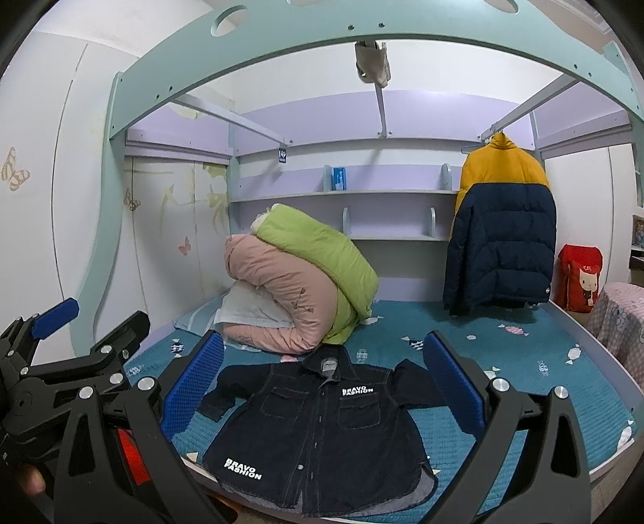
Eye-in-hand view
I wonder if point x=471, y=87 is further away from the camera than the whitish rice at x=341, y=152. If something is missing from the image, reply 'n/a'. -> n/a
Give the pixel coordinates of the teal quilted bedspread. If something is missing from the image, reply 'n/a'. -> x=523, y=362
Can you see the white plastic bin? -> nope
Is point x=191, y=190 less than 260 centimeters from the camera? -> yep
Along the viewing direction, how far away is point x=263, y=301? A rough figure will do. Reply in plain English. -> I'd say 99 centimeters.
